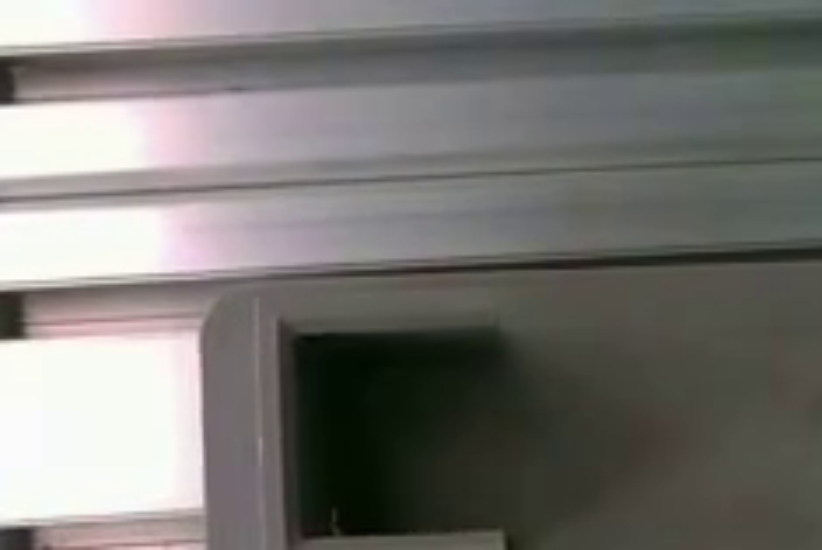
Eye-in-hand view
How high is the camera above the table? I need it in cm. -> 23.4
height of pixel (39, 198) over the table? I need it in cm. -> 0.0
